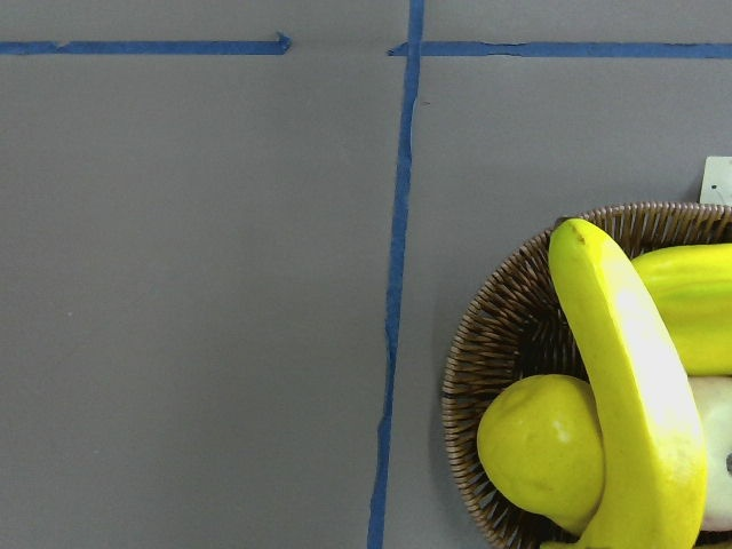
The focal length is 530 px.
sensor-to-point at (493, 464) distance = 0.273 m
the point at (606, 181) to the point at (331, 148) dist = 0.183 m
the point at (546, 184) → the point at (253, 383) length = 0.237 m
